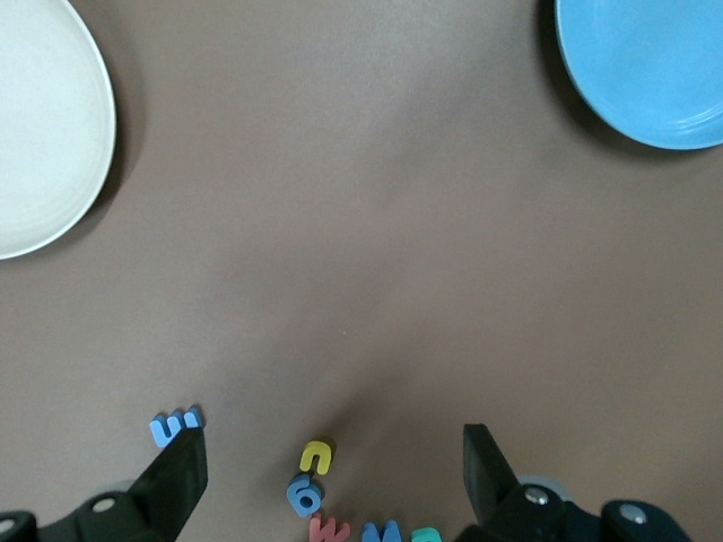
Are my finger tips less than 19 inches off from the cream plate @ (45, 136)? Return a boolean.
true

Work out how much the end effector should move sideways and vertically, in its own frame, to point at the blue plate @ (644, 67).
right 8.3 inches; up 7.4 inches

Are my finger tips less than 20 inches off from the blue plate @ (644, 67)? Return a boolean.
true

